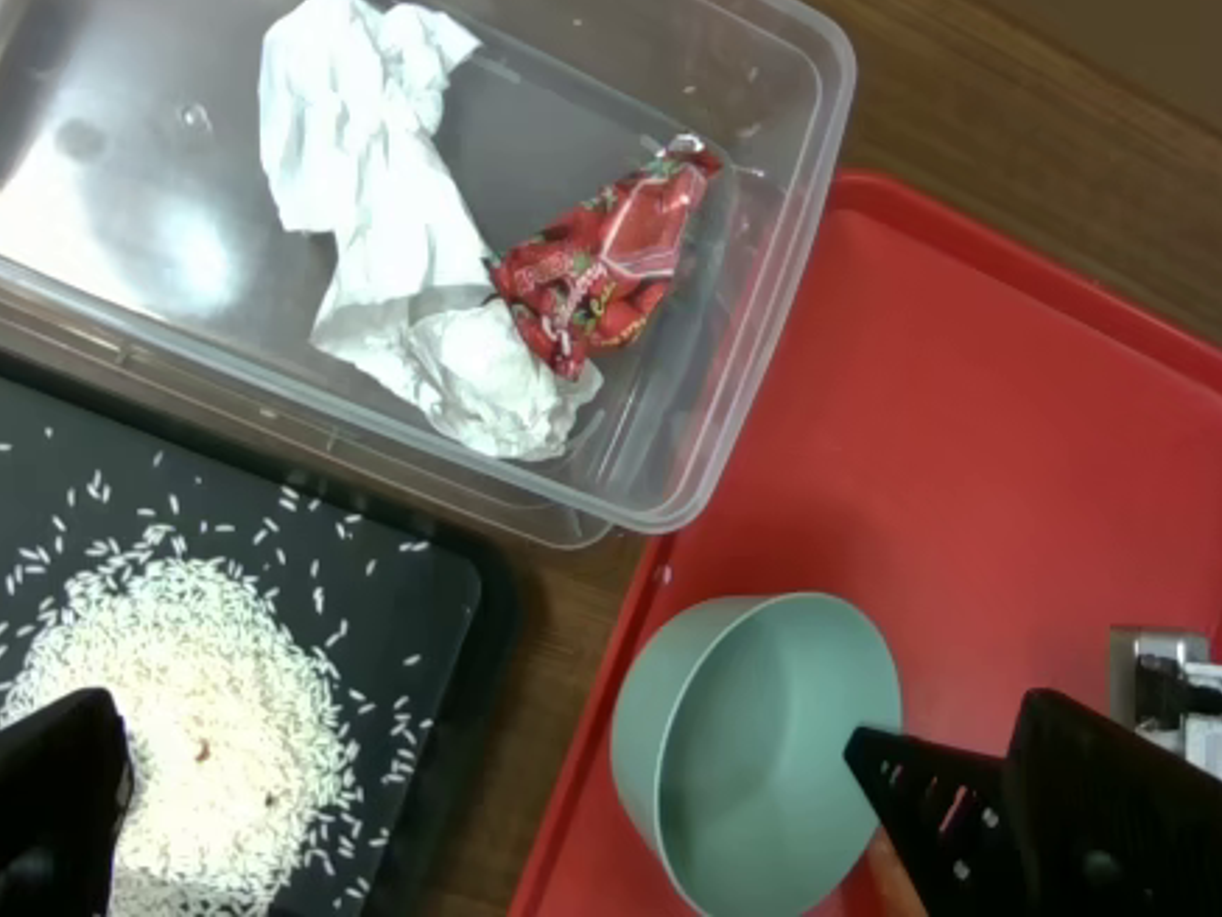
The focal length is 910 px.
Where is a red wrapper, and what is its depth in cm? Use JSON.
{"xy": [583, 278], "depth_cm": 35.4}
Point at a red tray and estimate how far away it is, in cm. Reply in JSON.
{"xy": [1016, 468], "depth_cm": 42.0}
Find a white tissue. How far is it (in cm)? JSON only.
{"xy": [359, 65], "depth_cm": 33.4}
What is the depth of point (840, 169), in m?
0.406
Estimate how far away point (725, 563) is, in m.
0.386
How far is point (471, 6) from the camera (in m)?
0.373
